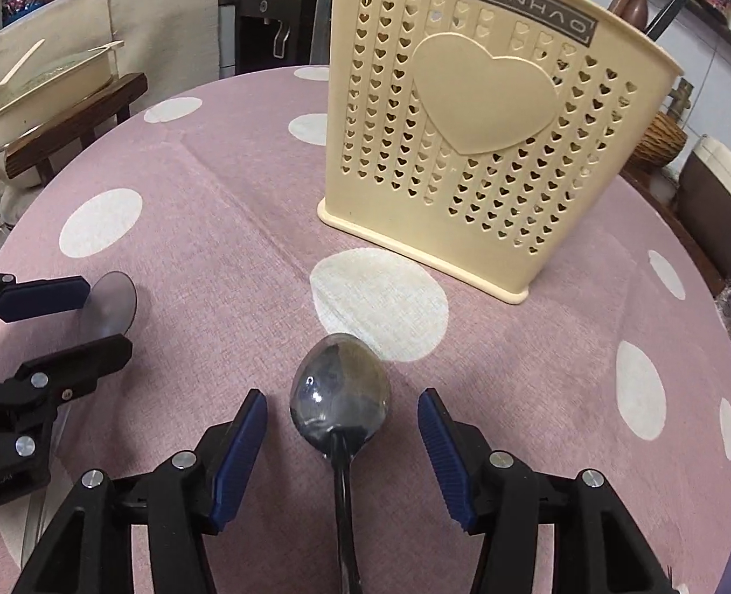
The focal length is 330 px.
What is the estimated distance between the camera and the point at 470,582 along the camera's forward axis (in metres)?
0.09

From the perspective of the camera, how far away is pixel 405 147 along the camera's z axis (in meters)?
0.14

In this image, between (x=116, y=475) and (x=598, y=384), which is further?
(x=598, y=384)

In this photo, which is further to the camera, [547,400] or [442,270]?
[442,270]

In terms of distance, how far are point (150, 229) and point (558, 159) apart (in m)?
0.21

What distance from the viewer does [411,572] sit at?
3.51 inches

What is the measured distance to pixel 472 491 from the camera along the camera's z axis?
0.07 meters

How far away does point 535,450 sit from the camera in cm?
12.5

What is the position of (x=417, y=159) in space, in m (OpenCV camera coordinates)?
(0.024, -0.062, 0.138)

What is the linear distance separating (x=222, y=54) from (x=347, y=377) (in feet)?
3.33

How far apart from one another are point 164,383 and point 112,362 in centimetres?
2.5

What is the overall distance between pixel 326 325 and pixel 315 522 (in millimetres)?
84

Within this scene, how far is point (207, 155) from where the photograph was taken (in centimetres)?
21.9

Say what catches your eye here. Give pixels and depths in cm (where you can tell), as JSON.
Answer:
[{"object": "cream pot", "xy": [51, 93]}, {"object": "holder", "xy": [493, 142], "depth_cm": 11.5}, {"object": "metal spoon", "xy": [340, 400], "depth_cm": 10.9}]

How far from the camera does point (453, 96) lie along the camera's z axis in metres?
0.11

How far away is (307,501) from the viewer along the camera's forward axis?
10.1cm

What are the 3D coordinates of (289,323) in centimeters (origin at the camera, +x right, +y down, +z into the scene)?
(-3.4, 1.2, 14.4)

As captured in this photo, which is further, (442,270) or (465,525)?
(442,270)
